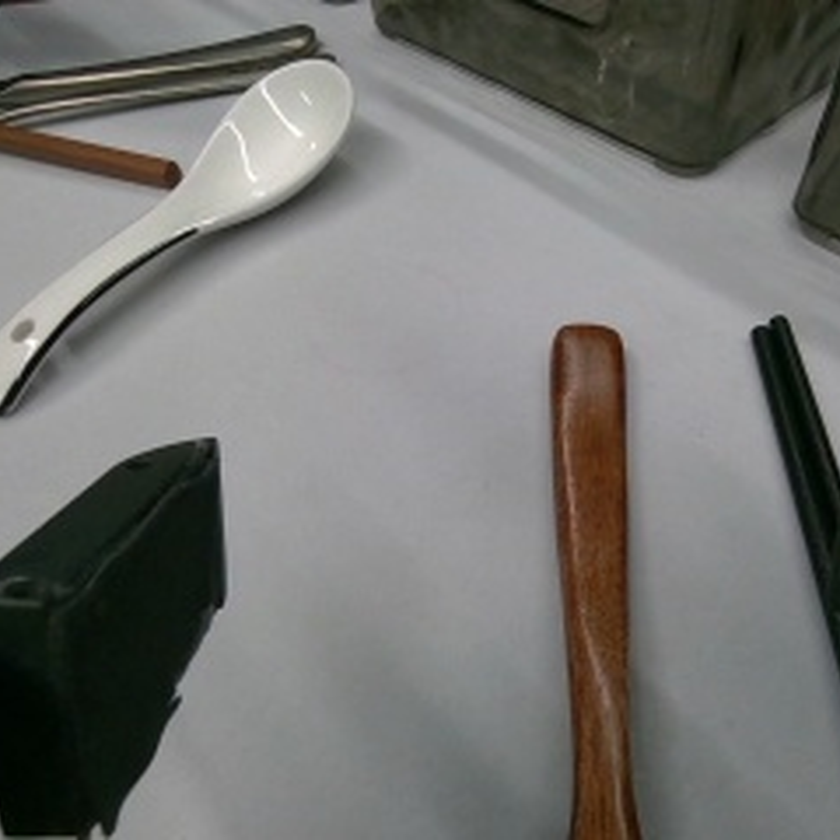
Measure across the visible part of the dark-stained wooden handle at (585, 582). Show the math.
Physical span ~ 1.2 cm
Edges: (560, 584), (629, 581)
Span in pixels = sqrt((629 - 560)**2 + (584 - 581)**2) = 69 px
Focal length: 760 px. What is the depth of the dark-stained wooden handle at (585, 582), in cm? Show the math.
Distance from the camera = focal length * physical span / span in pixels = 760 * 1.2 / 69 = 13.2 cm
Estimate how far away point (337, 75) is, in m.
0.22
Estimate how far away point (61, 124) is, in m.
0.26
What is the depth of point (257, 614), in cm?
14.1
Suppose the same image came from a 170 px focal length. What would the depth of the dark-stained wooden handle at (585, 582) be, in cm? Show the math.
Distance from the camera = focal length * physical span / span in pixels = 170 * 1.2 / 69 = 3.0 cm
